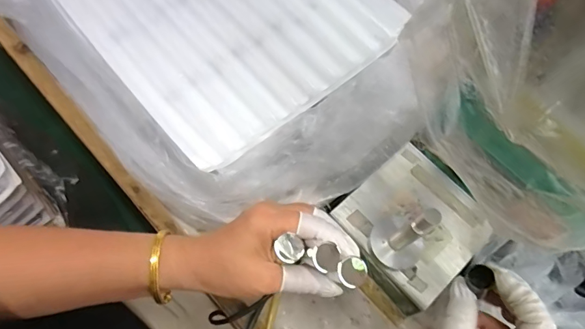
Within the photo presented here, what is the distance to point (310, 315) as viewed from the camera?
0.412m

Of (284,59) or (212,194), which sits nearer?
(212,194)

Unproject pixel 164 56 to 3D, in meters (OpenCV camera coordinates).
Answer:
(-0.144, -0.121, 0.458)

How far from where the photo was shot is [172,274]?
315 mm

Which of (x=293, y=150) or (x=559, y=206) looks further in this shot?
(x=293, y=150)

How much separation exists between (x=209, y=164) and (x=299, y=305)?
0.539 feet

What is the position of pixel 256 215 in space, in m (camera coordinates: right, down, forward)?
(-0.027, 0.038, 0.311)

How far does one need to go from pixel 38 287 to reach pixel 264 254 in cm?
17.4

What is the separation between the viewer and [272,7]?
1.637ft

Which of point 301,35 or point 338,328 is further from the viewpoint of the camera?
point 301,35

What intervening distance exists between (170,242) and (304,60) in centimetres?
25.5

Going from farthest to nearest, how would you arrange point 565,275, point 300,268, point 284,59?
point 284,59
point 565,275
point 300,268

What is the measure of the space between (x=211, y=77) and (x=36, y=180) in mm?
387

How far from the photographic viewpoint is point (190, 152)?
1.348 feet

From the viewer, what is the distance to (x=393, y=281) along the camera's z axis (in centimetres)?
39.8

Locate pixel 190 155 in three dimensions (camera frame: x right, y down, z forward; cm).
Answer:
(-10.1, -0.9, 40.9)

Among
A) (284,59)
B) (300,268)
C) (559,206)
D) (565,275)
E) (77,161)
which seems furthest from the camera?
(77,161)

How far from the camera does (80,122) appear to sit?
44.2cm

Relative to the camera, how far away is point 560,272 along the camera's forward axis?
398 millimetres

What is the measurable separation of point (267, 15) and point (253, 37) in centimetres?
3.7

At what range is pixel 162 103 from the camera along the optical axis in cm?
43.5

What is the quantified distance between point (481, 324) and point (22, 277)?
33.9 centimetres

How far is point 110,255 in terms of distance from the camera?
0.320 metres
